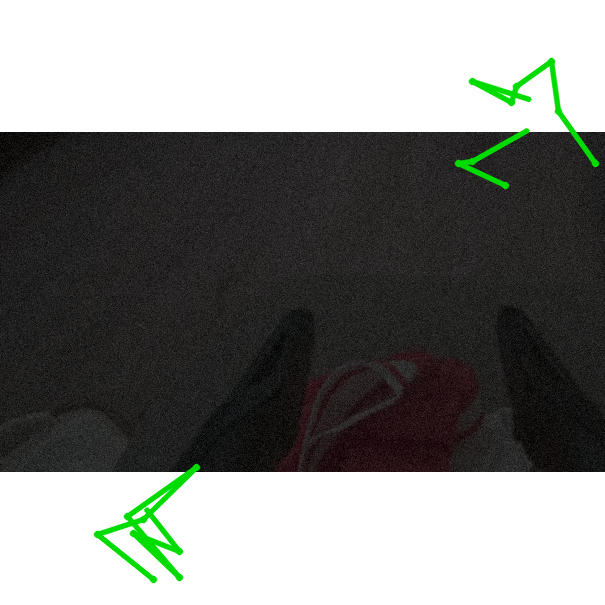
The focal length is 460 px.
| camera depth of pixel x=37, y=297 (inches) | 44.6 |
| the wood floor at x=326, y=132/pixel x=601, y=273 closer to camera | pixel x=601, y=273 |
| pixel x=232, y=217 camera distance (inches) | 46.4 |
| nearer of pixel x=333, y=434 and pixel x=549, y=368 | pixel x=549, y=368 |
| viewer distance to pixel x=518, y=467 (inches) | 8.1 |
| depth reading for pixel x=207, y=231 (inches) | 45.7 |
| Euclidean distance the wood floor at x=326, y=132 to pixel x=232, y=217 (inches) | 17.7 |
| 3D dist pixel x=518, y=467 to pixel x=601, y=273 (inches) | 28.4 |
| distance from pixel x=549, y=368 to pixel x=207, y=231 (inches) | 44.5 |
